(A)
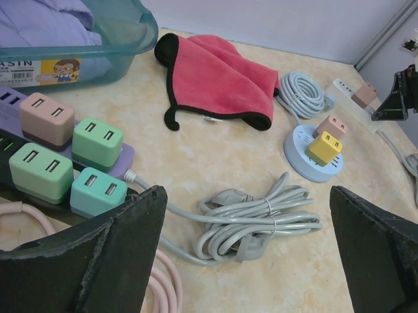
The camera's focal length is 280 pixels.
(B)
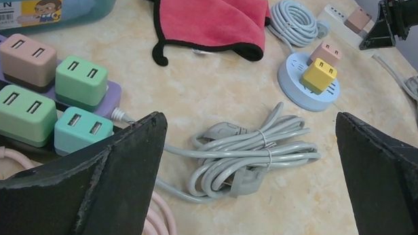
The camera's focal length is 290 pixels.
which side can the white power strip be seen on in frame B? Right.
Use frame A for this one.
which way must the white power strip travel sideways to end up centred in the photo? Left.
